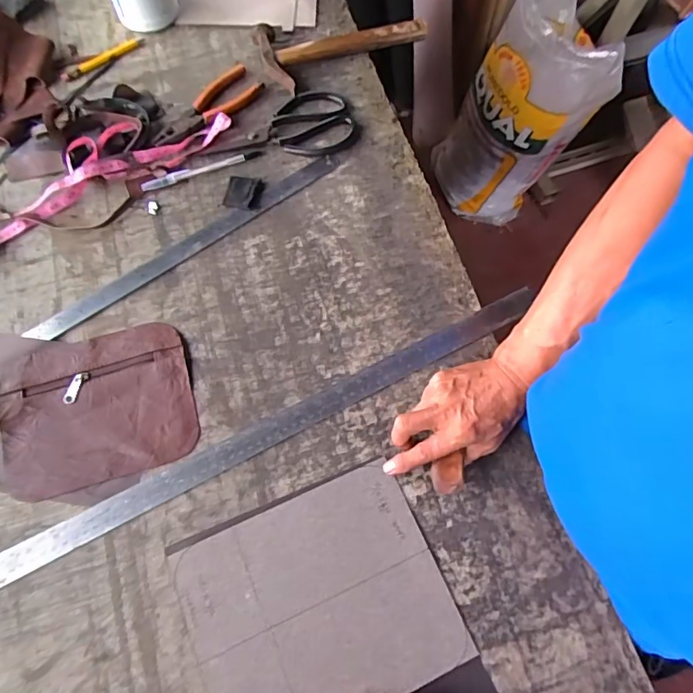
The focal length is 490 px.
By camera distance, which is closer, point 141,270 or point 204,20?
point 141,270

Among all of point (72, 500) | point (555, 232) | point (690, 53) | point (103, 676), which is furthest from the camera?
point (555, 232)

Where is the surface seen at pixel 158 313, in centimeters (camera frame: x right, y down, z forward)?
(-21.4, -3.8, 56.3)

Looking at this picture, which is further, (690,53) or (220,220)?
(220,220)

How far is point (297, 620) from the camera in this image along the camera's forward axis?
17.55 inches

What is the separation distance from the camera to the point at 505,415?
460 mm

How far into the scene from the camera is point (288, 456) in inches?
19.79

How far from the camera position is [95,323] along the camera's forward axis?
0.557 m

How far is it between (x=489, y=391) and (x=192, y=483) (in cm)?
30.4

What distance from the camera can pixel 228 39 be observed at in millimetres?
728

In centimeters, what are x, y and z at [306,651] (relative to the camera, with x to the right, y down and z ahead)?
(-3.5, 27.0, 43.8)

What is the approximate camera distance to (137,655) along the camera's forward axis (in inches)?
17.32

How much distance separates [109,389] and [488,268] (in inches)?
49.45

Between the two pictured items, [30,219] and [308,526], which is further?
[30,219]

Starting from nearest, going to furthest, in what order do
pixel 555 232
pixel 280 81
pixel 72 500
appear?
1. pixel 72 500
2. pixel 280 81
3. pixel 555 232

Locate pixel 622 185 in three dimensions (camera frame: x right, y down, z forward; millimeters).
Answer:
(210, -122, 375)

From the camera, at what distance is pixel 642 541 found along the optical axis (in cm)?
27.4

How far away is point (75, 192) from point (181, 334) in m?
0.239

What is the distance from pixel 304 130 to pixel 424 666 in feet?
2.040

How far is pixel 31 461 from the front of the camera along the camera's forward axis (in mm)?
499

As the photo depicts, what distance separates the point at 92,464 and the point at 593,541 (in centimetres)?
45.2

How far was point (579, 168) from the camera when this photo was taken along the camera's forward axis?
1702mm

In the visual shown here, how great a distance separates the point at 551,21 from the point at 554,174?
1.738 feet
